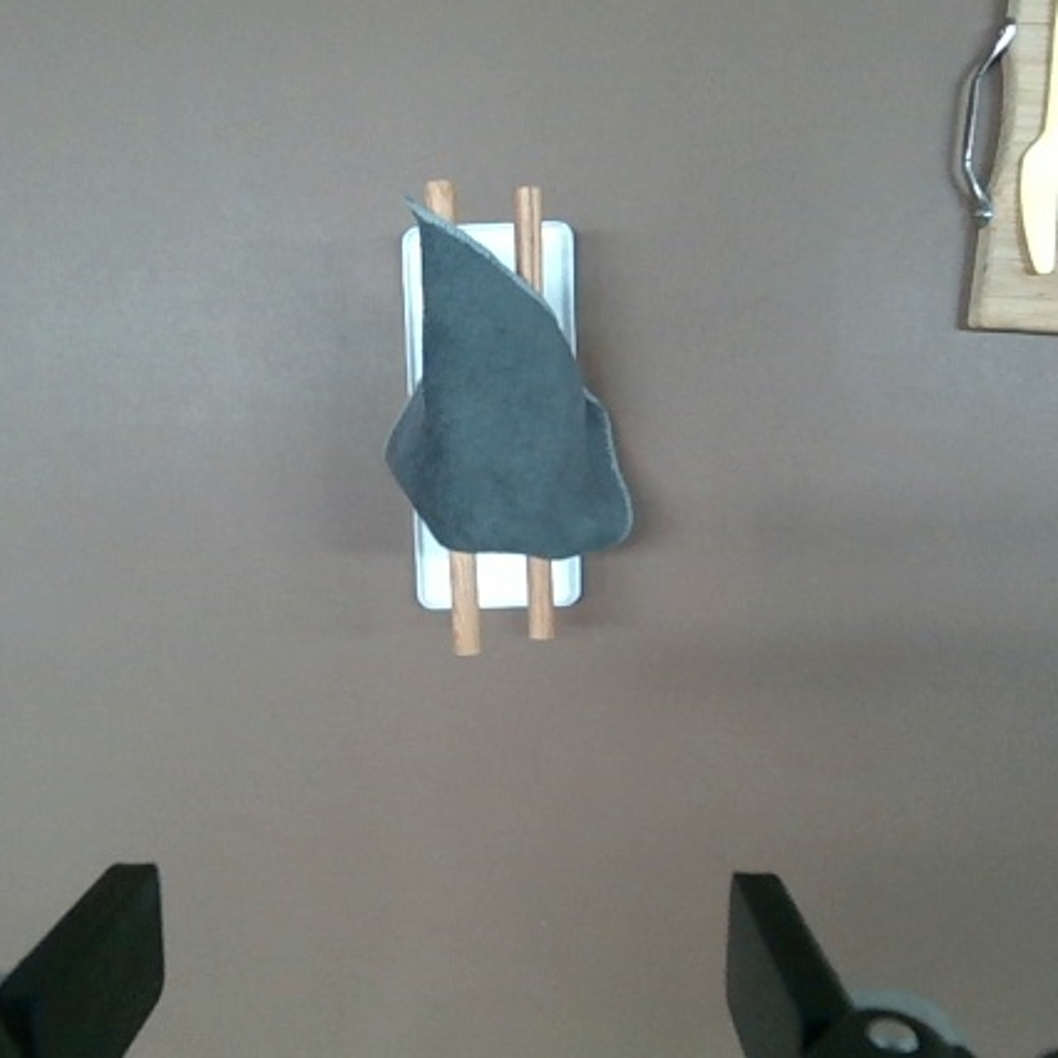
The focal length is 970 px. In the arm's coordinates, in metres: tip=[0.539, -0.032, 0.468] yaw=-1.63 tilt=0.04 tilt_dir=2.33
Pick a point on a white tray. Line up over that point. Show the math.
White tray: at (505, 587)
Where the gripper would land: (514, 577)
Offset right in the image ≈ -0.006 m
Offset up in the image ≈ -0.006 m
Image right, in the arm's axes = (cos(yaw), sin(yaw)) = (cos(-1.63), sin(-1.63)) = (-0.059, -0.998)
Image up, in the arm's axes = (-sin(yaw), cos(yaw)) = (0.998, -0.059)
Move = offset right × image right + offset up × image up = -0.006 × (-0.059, -0.998) + (-0.006) × (0.998, -0.059) = (-0.006, 0.006) m
Target = tip + move = (0.539, -0.032) + (-0.006, 0.006) = (0.533, -0.026) m
Length of the move = √((-0.006)² + 0.006²) = 0.008 m
Lined up before moving (within 0.02 m)? 0.008 < 0.02, so yes
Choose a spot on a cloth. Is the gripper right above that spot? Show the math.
Cloth: at (497, 450)
Where the gripper would land: (514, 577)
Offset right in the image ≈ -0.005 m
Offset up in the image ≈ 0.079 m
Image right, in the arm's axes = (cos(yaw), sin(yaw)) = (cos(-1.63), sin(-1.63)) = (-0.059, -0.998)
Image up, in the arm's axes = (-sin(yaw), cos(yaw)) = (0.998, -0.059)
Move = offset right × image right + offset up × image up = -0.005 × (-0.059, -0.998) + 0.079 × (0.998, -0.059) = (0.079, 0.000) m
Target = tip + move = (0.539, -0.032) + (0.079, 0.000) = (0.618, -0.032) m
Length of the move = √(0.079² + 0.000²) = 0.079 m
Lined up (within 0.02 m)? 0.079 ≥ 0.02, so no
